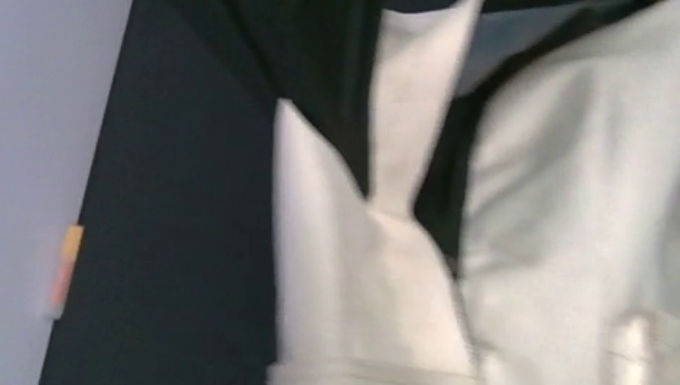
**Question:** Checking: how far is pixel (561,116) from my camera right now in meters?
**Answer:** Maybe 0.232 meters.

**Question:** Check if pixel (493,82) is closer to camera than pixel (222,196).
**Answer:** yes

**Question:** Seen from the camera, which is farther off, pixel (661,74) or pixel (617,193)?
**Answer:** Pixel (661,74) is the farther one.

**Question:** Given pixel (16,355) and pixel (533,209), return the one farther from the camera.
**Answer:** Pixel (16,355), I'd say.

